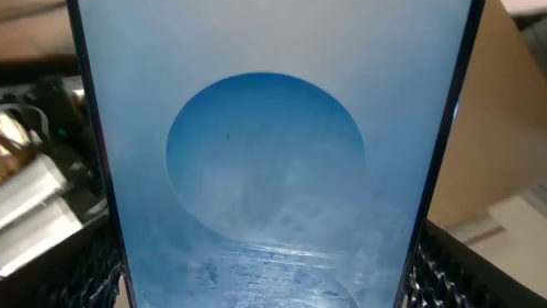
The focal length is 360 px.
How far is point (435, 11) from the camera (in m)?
0.063
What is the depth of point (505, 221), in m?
2.671
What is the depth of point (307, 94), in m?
0.070
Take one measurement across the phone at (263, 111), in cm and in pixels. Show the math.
Actual size: about 7.3 cm
Opposite edges: (90, 111), (453, 111)
Apparent size = 453 - 90 = 363 px
